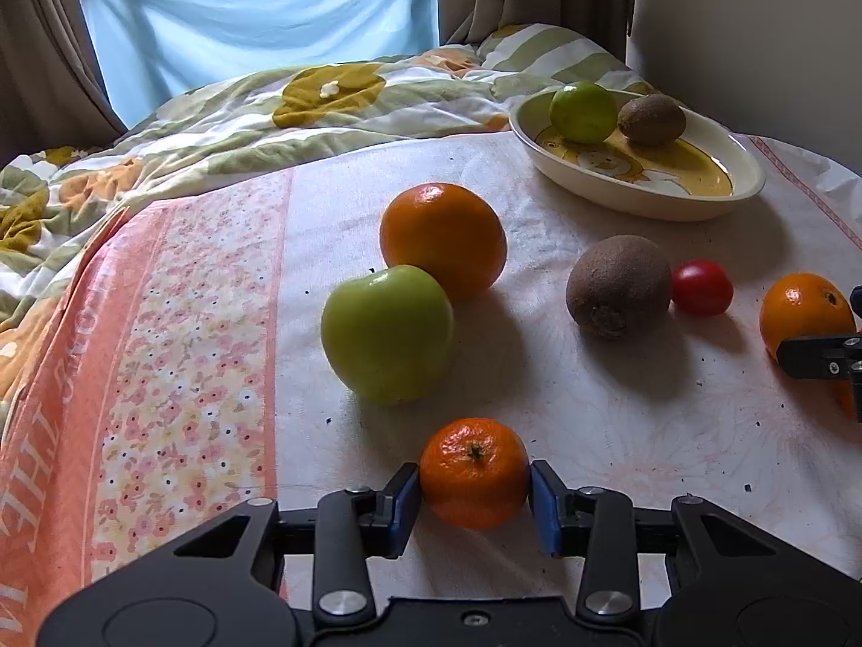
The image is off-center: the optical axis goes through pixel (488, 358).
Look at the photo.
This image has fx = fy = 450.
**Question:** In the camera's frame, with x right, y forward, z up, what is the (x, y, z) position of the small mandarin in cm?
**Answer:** (-0.1, 13.4, -3.1)

